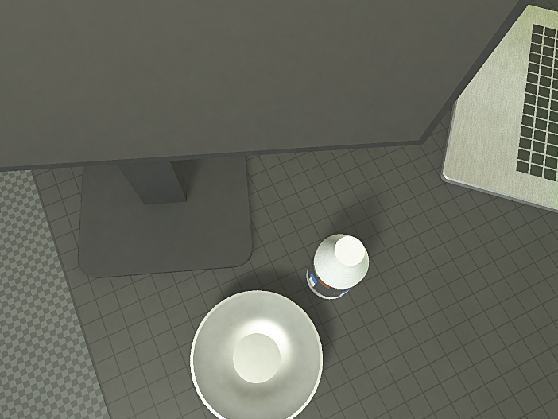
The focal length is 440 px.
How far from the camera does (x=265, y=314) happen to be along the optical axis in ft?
1.725

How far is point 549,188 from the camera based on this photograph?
60.5 centimetres

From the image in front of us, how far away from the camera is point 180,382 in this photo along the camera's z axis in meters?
0.510

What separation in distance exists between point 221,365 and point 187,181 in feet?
0.777

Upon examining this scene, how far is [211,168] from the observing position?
0.592 meters

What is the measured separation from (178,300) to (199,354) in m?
0.081

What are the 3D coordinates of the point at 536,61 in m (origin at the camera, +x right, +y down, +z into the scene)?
(0.388, -0.223, 0.674)

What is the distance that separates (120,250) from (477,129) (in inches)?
20.24

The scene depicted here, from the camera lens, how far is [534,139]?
0.629m

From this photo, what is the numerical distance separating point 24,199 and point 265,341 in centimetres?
118.4

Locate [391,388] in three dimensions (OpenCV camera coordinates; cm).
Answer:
(13.2, 21.0, 52.0)

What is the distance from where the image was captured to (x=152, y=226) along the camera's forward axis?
22.09 inches

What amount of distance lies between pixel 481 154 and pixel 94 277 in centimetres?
53.8

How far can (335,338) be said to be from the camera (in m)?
0.536

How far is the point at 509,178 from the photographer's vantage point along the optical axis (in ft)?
1.991

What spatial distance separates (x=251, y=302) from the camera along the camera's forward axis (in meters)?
0.514

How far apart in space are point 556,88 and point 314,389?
0.558m

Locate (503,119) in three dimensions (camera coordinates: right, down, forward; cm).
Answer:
(32.1, -12.8, 63.8)
